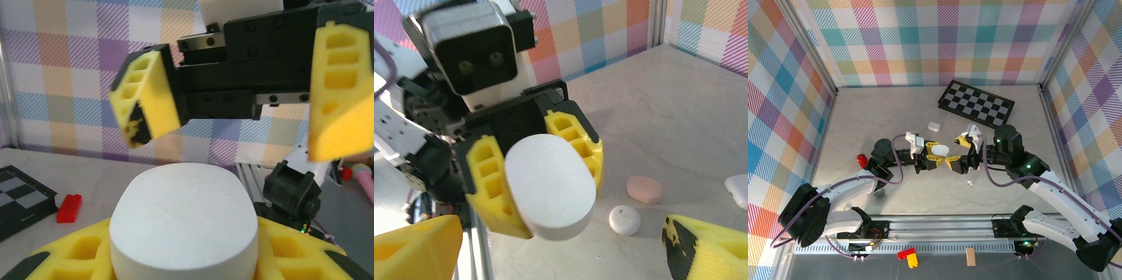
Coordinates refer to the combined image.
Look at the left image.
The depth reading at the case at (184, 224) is 6.0 cm.
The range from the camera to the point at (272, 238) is 6.9 cm.
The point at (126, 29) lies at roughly 63.2 cm from the camera.
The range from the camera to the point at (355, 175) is 67.7 cm.
